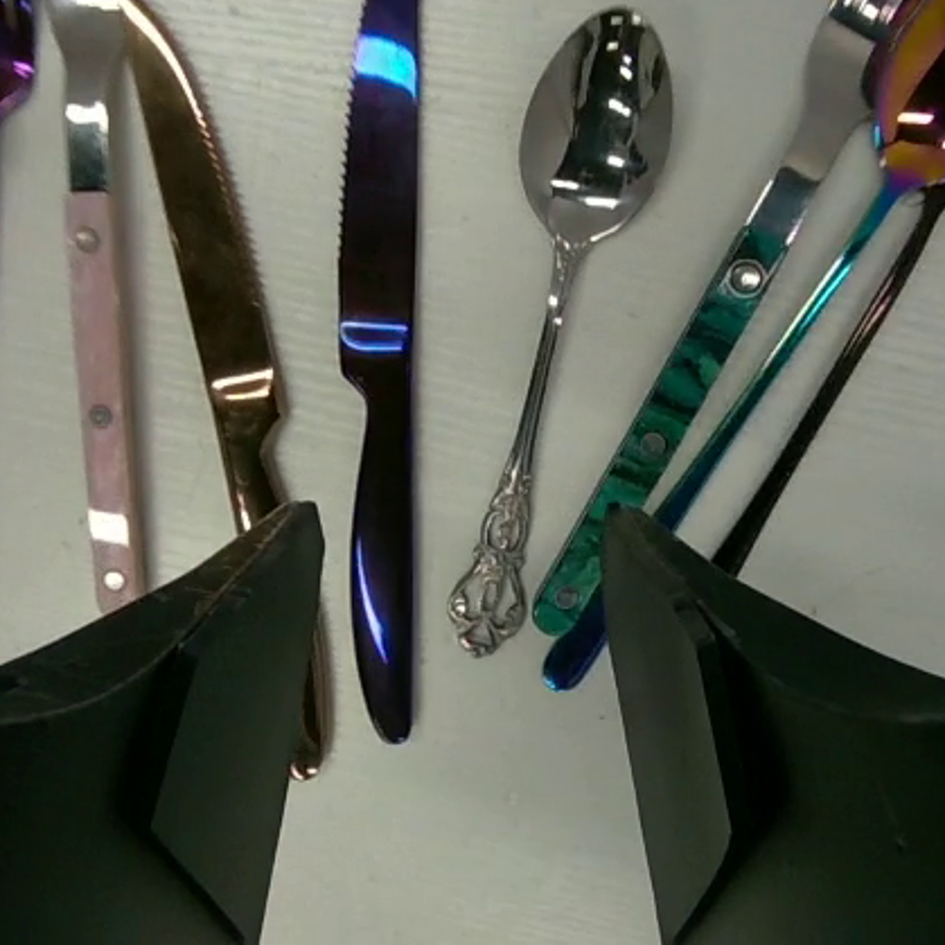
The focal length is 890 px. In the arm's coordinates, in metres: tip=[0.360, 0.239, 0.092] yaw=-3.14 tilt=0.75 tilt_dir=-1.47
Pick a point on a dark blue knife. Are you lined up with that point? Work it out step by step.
Dark blue knife: at (382, 154)
Where the gripper would land, going straight down: (493, 442)
Offset right in the picture ≈ -0.027 m
Offset up in the picture ≈ 0.074 m
Picture right, in the arm's axes = (cos(yaw), sin(yaw)) = (cos(-3.14), sin(-3.14)) = (-1.000, -0.002)
Picture up, in the arm's axes = (-sin(yaw), cos(yaw)) = (0.002, -1.000)
Move = offset right × picture right + offset up × picture up = -0.027 × (-1.000, -0.002) + 0.074 × (0.002, -1.000) = (0.027, -0.074) m
Target = tip + move = (0.360, 0.239) + (0.027, -0.074) = (0.387, 0.165) m
Length of the move = √(0.027² + (-0.074)²) = 0.079 m
Lined up (within 0.02 m)? 0.079 ≥ 0.02, so no
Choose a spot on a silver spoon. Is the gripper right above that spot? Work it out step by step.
Silver spoon: at (603, 104)
Where the gripper would land, going straight down: (493, 442)
Offset right in the picture ≈ 0.027 m
Offset up in the picture ≈ 0.081 m
Picture right, in the arm's axes = (cos(yaw), sin(yaw)) = (cos(-3.14), sin(-3.14)) = (-1.000, -0.002)
Picture up, in the arm's axes = (-sin(yaw), cos(yaw)) = (0.002, -1.000)
Move = offset right × picture right + offset up × picture up = 0.027 × (-1.000, -0.002) + 0.081 × (0.002, -1.000) = (-0.027, -0.081) m
Target = tip + move = (0.360, 0.239) + (-0.027, -0.081) = (0.333, 0.158) m
Length of the move = √((-0.027)² + (-0.081)²) = 0.085 m
Lined up (within 0.02 m)? 0.085 ≥ 0.02, so no
